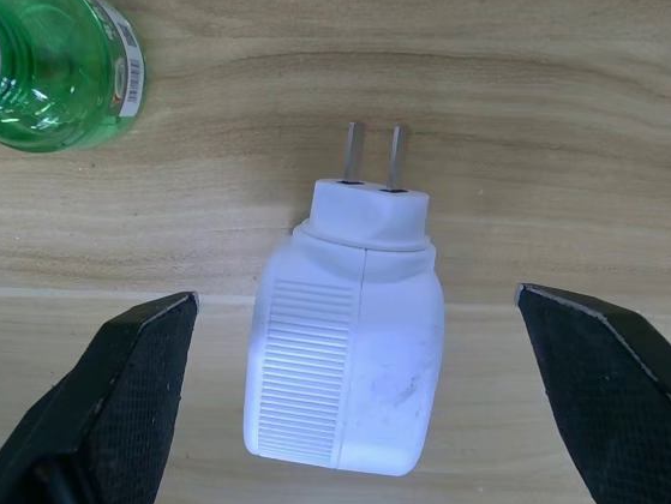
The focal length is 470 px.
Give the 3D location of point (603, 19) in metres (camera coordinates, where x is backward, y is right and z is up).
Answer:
(-0.130, 0.074, 0.064)

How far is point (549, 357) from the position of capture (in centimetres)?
9.2

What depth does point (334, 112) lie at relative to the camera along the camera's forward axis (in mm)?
139

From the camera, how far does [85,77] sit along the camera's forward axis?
0.356ft

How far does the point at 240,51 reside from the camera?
0.445 ft

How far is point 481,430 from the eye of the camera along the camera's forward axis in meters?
0.174

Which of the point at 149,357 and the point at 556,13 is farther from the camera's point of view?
the point at 556,13

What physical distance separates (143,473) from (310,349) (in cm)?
3.9

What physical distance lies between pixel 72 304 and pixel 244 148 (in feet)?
0.276

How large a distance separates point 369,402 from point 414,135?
7.9cm

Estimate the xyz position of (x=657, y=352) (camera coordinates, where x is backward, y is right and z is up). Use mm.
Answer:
(-70, 47, -15)

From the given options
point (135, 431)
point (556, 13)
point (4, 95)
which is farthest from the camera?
point (556, 13)

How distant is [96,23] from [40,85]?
23mm

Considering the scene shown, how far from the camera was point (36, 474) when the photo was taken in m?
0.055

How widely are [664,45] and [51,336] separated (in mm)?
216

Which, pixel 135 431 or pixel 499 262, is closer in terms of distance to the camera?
pixel 135 431

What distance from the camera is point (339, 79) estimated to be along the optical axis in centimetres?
13.7

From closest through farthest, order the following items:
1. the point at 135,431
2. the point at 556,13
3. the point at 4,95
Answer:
1. the point at 135,431
2. the point at 4,95
3. the point at 556,13

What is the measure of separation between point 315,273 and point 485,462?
0.126 metres

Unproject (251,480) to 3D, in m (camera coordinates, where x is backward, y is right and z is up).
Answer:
(-0.185, -0.034, -0.091)

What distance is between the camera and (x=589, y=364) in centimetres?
7.9

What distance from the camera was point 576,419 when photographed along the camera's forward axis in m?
0.082

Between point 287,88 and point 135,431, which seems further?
point 287,88
